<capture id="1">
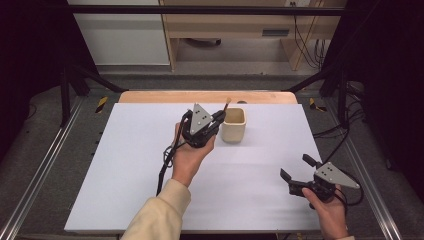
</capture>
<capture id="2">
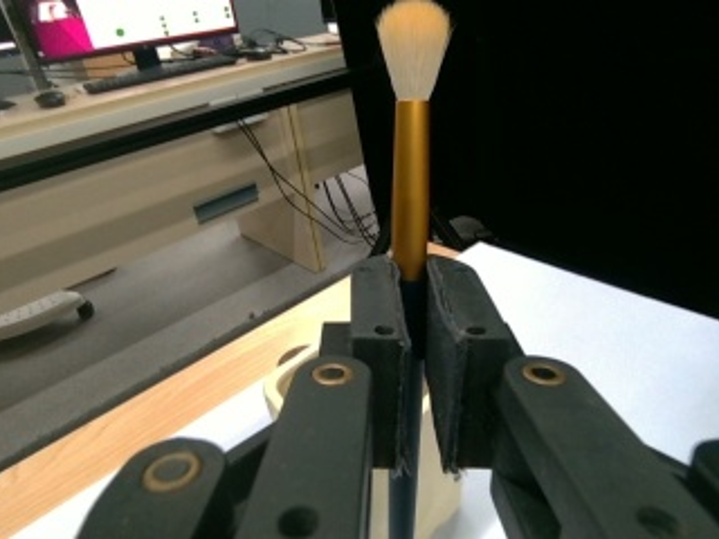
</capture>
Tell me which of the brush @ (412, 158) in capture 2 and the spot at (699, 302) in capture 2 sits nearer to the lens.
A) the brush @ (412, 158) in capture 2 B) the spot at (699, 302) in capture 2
A) the brush @ (412, 158) in capture 2
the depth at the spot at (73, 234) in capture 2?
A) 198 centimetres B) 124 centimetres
B) 124 centimetres
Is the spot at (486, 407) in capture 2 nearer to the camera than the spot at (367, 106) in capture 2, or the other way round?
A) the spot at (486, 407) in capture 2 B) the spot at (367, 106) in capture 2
A) the spot at (486, 407) in capture 2
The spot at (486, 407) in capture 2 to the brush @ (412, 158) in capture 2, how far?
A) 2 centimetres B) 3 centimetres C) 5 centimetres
C) 5 centimetres
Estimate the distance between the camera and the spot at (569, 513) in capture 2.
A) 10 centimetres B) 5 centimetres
B) 5 centimetres
